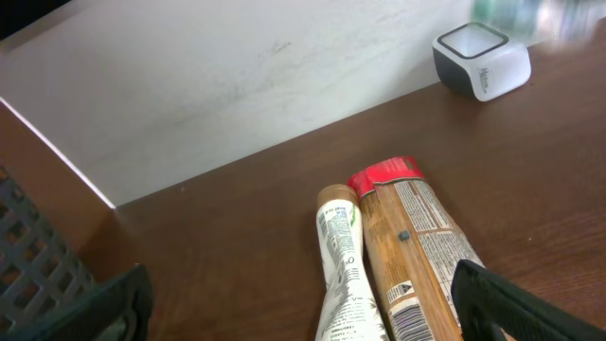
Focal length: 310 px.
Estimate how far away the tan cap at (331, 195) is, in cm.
32.7
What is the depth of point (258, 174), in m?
0.561
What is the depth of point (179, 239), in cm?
49.0
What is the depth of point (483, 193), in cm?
31.5
